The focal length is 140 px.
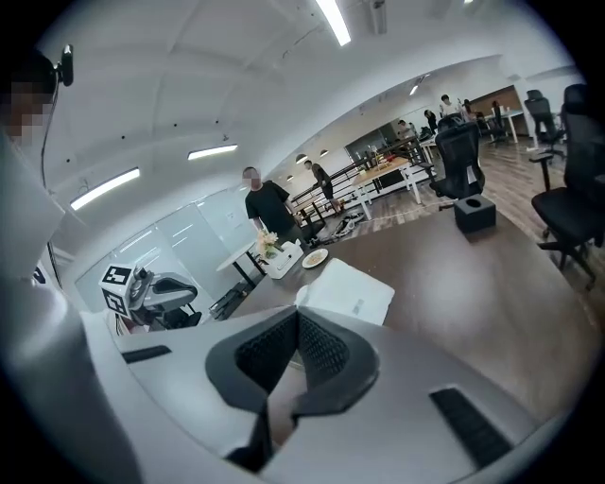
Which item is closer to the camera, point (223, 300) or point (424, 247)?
point (424, 247)

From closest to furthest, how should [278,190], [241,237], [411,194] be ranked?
1. [278,190]
2. [411,194]
3. [241,237]

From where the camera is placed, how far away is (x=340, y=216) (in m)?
3.536

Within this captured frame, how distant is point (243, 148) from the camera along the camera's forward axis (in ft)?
13.435

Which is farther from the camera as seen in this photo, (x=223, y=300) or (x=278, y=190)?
(x=223, y=300)

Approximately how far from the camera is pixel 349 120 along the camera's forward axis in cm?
530.3

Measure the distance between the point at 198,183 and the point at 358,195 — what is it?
394.9 cm

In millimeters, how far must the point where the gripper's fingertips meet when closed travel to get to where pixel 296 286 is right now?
549

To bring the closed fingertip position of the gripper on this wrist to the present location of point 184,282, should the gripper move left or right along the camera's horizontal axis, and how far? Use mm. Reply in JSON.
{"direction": "left", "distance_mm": 229}

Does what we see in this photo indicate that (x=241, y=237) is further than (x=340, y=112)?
Yes

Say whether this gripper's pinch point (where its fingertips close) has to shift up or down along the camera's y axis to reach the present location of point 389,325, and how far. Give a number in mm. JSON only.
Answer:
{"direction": "down", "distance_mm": 145}

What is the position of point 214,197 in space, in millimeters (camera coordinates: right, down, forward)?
(-2461, -1125, 3474)

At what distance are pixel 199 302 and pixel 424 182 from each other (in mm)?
5457

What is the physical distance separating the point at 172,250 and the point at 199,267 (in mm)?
712

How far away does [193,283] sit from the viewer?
2.571 m

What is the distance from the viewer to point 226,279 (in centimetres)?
313.9

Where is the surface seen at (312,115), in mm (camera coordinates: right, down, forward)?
(218, -2968, 2832)

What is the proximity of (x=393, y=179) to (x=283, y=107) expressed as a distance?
3.656 meters

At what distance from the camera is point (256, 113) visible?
9.985 feet

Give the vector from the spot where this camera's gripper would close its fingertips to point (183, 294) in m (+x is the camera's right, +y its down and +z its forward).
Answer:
(-0.206, 0.048, 0.094)

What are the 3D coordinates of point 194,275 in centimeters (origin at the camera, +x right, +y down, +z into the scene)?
(-239.8, 83.0, 262.9)

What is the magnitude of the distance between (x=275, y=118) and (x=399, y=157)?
3279 mm

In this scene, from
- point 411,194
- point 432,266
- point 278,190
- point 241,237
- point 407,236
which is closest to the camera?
point 432,266

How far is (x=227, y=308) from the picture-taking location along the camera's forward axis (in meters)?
2.326

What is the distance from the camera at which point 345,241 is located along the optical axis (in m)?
0.728

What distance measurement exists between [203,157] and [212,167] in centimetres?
39.9

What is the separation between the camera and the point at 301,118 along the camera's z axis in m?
2.979
